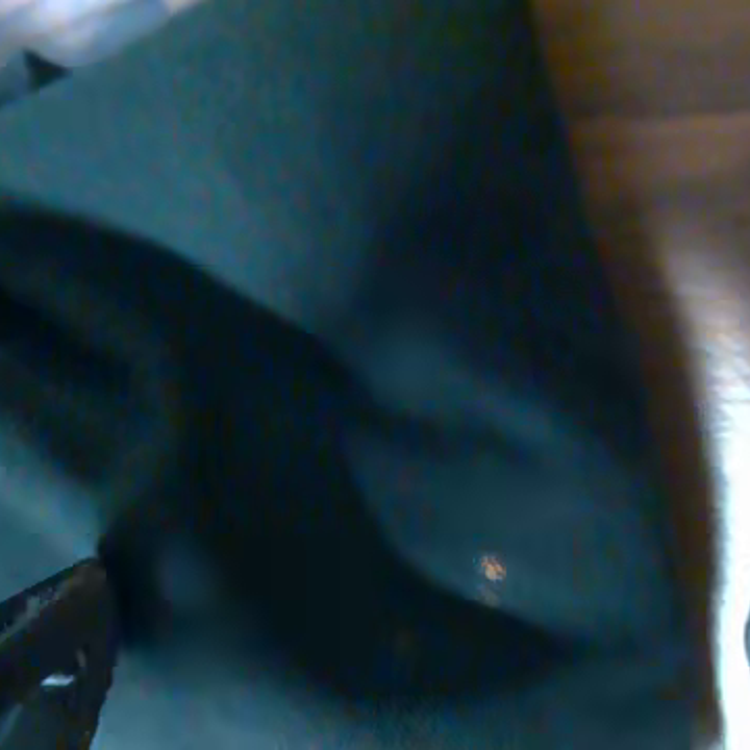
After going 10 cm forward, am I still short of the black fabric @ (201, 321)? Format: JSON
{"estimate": false}
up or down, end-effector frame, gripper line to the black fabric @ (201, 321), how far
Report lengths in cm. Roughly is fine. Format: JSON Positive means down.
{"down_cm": -3}
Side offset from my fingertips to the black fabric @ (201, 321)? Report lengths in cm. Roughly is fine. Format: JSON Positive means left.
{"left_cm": 4}
